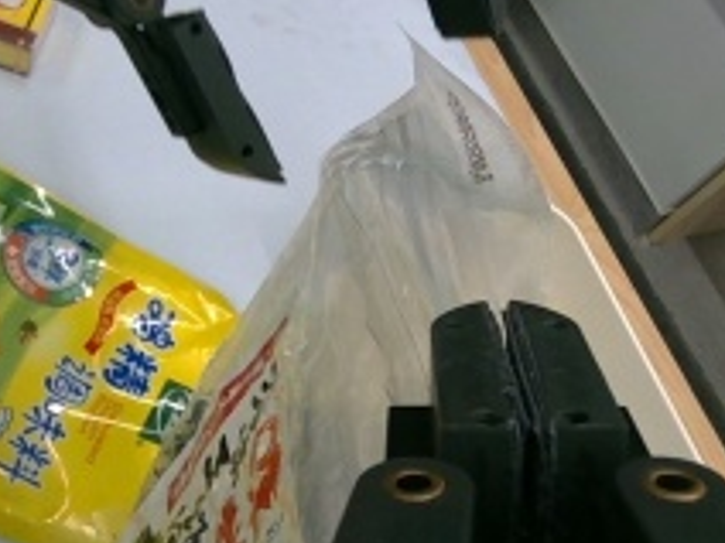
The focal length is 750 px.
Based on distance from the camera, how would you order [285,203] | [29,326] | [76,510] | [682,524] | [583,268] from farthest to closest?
1. [285,203]
2. [583,268]
3. [29,326]
4. [76,510]
5. [682,524]

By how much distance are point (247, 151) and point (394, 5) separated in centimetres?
48.0

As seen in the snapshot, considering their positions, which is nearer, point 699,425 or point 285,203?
point 285,203

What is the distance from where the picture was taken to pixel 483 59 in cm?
65.1

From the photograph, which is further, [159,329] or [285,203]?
[285,203]

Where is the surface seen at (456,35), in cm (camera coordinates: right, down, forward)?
(2.9, -7.0, 22.5)

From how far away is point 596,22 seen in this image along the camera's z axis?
1630mm

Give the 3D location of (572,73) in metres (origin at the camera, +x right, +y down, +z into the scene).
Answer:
(0.488, -0.457, 1.706)

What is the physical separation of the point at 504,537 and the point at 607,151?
169.2cm

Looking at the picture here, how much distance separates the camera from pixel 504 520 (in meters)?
0.077

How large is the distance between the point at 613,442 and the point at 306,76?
0.475m

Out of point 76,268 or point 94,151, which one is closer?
point 76,268

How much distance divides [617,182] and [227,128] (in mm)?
1606

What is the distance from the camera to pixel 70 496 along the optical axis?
31.6cm

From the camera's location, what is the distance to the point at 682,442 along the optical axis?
1.187 feet

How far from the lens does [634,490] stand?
0.217 ft

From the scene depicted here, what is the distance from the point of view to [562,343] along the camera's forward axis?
9.7cm

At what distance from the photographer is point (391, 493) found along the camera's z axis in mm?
68

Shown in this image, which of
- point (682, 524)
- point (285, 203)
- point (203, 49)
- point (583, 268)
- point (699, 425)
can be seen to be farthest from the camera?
point (699, 425)

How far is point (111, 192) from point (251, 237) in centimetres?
7.6

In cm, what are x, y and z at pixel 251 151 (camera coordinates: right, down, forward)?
(-2.5, -2.7, 17.4)

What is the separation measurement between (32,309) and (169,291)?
61 millimetres

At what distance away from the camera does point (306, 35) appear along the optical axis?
0.546m
